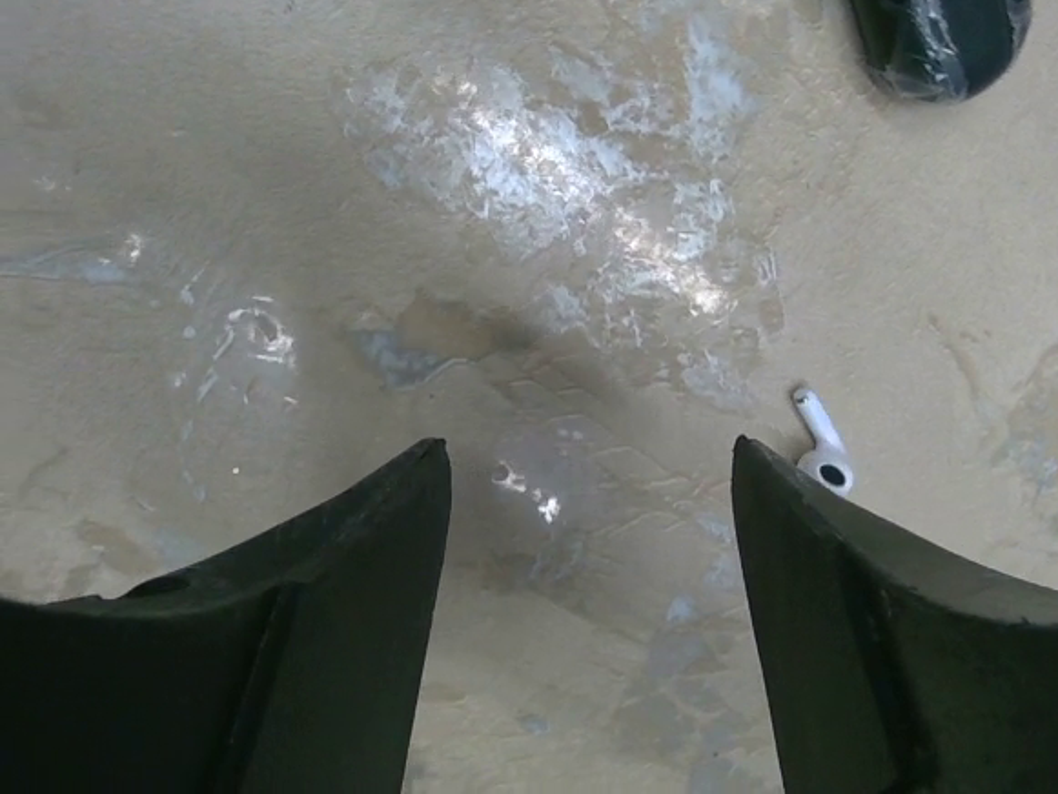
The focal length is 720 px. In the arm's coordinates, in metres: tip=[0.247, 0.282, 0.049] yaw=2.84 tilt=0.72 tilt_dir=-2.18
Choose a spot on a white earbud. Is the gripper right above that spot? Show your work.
White earbud: at (827, 439)
Going straight down, the gripper lands at: (554, 410)
Offset right in the picture ≈ 0.081 m
Offset up in the picture ≈ -0.015 m
Picture right, in the arm's axes = (cos(yaw), sin(yaw)) = (cos(2.84), sin(2.84)) = (-0.955, 0.297)
Picture up, in the arm's axes = (-sin(yaw), cos(yaw)) = (-0.297, -0.955)
Move = offset right · picture right + offset up · picture up = 0.081 · (-0.955, 0.297) + (-0.015) · (-0.297, -0.955) = (-0.073, 0.038) m
Goal = tip + move = (0.247, 0.282) + (-0.073, 0.038) = (0.174, 0.320) m
Distance to move = √((-0.073)² + 0.038²) = 0.082 m
Lined up (within 0.02 m)? 0.082 ≥ 0.02, so no
